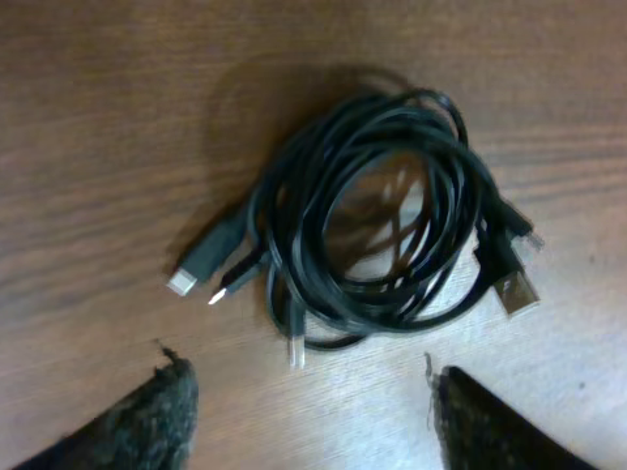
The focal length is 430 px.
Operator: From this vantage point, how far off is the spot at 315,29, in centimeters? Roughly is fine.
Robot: I'd estimate 15cm.
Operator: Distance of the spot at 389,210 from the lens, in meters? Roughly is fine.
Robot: 0.18m from the camera.
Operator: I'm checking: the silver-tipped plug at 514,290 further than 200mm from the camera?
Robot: no
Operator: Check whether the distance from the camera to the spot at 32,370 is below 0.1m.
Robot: no
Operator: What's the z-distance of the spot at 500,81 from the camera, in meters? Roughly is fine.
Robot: I'd say 0.18m.
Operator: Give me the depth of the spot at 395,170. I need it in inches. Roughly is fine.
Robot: About 7in.
